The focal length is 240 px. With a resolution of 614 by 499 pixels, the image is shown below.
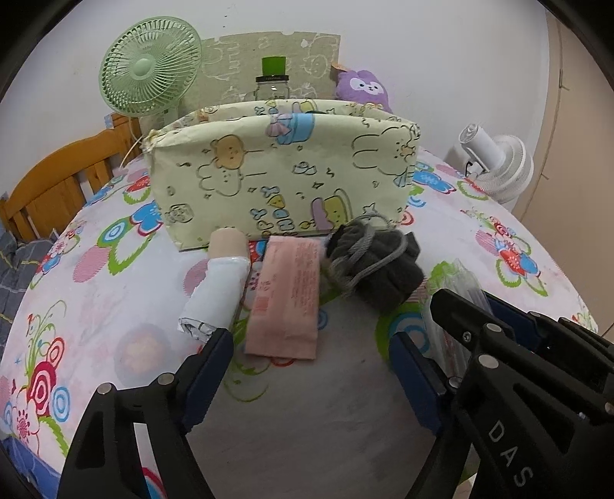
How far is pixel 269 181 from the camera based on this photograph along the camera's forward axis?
147 mm

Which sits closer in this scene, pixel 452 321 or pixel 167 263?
pixel 452 321

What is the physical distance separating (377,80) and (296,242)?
58.8cm

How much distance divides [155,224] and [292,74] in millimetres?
539

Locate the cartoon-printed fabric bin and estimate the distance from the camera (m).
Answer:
(284, 169), 0.143 m

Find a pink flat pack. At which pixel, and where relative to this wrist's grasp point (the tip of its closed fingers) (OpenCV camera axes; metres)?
(288, 299), offset (-0.012, -0.016, 0.006)

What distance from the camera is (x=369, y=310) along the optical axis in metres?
0.143

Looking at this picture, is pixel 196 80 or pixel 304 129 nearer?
pixel 304 129

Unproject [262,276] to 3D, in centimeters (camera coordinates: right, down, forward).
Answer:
(-3.0, 0.5, 14.8)

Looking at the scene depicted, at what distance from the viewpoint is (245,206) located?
0.157 m

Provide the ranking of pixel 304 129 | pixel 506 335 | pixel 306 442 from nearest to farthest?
1. pixel 506 335
2. pixel 306 442
3. pixel 304 129

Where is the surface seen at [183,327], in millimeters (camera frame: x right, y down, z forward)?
(-70, 33, 115)

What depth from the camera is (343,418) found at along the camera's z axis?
9.7 centimetres

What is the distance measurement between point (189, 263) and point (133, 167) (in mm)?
413

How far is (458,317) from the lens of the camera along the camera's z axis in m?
0.090

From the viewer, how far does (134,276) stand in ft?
0.515

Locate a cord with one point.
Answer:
(378, 261)

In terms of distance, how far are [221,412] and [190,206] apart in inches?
5.13

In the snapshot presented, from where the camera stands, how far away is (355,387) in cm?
10.8

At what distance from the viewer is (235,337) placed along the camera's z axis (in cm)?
12.8
